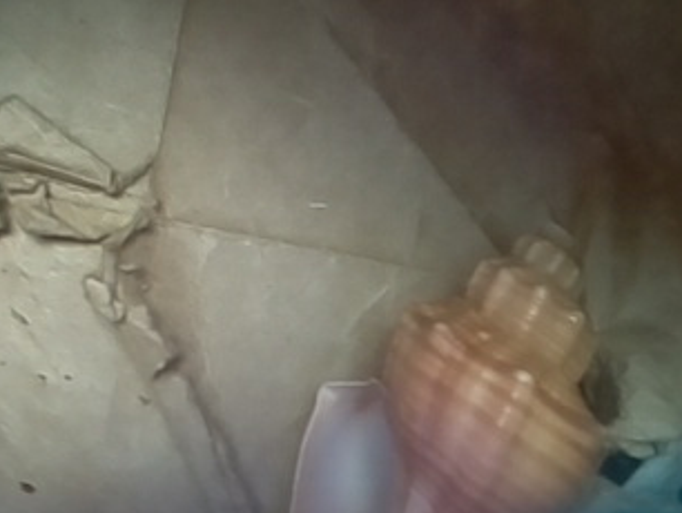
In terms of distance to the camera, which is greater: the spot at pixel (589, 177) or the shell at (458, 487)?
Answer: the spot at pixel (589, 177)
